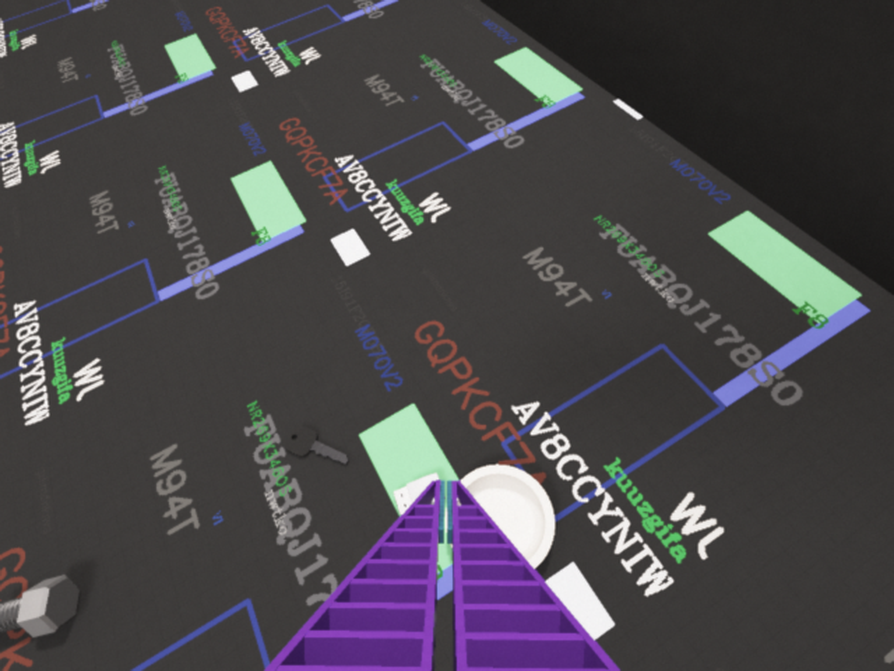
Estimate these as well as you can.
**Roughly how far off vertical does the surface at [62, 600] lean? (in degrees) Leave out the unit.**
0

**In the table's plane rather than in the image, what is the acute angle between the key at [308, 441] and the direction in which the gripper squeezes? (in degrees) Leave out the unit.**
25

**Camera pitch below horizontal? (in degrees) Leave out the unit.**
59

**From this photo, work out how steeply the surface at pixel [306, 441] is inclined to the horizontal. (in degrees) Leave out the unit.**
1

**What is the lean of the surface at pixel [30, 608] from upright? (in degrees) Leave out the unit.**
90

